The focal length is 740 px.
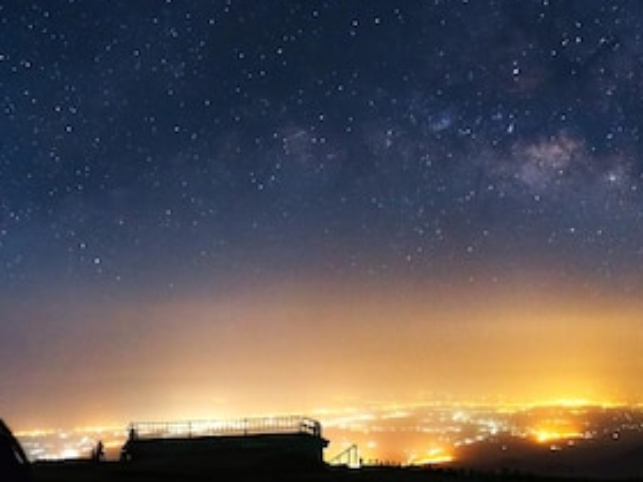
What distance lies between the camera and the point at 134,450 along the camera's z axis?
32.7m

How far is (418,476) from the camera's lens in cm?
2000

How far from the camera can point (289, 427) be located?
3500cm

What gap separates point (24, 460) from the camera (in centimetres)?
1737

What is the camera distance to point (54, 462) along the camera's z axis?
26.0 metres

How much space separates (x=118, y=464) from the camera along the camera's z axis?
82.9ft
